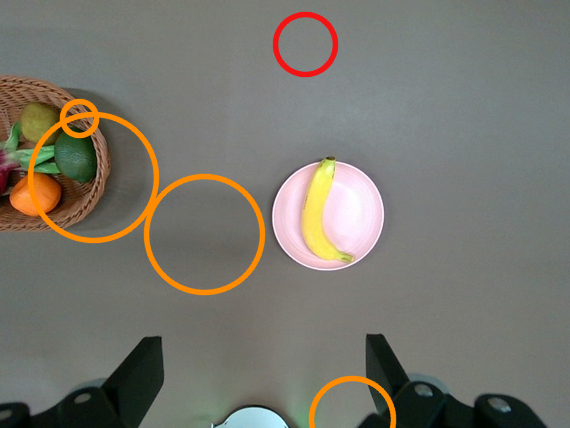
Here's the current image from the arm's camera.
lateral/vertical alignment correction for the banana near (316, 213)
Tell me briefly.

7 centimetres to the right and 1 centimetre up to line up with the banana near (316, 213).

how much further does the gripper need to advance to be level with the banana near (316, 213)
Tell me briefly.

44 centimetres forward.

